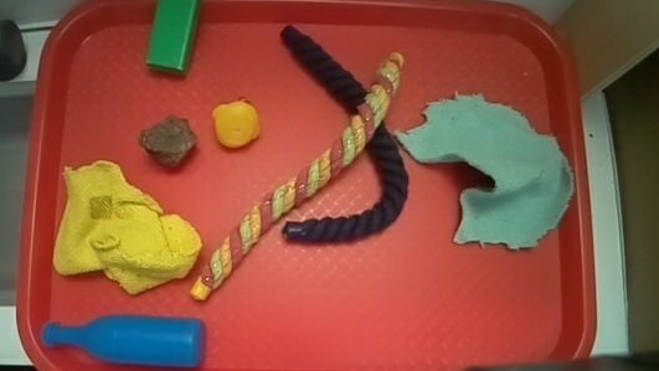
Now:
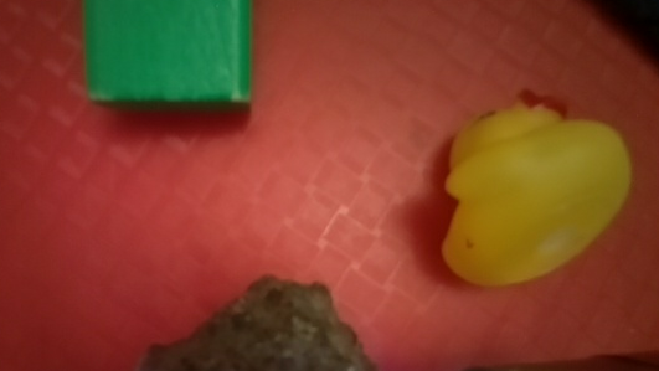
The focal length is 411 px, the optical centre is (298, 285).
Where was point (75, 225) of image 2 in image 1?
[132, 95]
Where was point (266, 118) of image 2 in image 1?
[189, 79]
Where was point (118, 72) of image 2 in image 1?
[153, 58]
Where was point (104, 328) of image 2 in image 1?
[131, 122]
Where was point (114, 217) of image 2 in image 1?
[143, 95]
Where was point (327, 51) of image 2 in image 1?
[210, 66]
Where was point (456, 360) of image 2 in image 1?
[224, 151]
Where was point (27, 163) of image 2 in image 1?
[124, 77]
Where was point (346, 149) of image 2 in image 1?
[208, 91]
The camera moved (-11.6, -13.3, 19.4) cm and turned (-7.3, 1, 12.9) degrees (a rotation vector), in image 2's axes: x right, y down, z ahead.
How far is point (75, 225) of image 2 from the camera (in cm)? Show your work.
In image 1: (132, 95)
Lens distortion: small
Without the rotation = (132, 95) rotated by (7.3, -1, -12.9) degrees = (65, 73)
Parallax in y = 73 - 225 = -152 px
Pixels from centre = 73 - 285 = -212 px
Depth = (focal length * move down - pixels from centre * move ahead) / parallax = (411 * (-13.3) - (-212) * 19.4) / (-152) = (-5466.3 - (-4112.8)) / (-152) = -1353.5 / (-152) = 8.9 cm
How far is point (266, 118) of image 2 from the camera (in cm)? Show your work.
In image 1: (189, 79)
Lens distortion: small
Without the rotation = (189, 79) rotated by (7.3, -1, -12.9) degrees = (120, 41)
Parallax in x = 120 - 266 = -146 px
Pixels from centre = 120 - 298 = -178 px
Depth = (focal length * move right - pixels from centre * move ahead) / parallax = (411 * (-11.6) - (-178) * 19.4) / (-146) = (-4767.6 - (-3453.2)) / (-146) = -1314.4 / (-146) = 9.0 cm
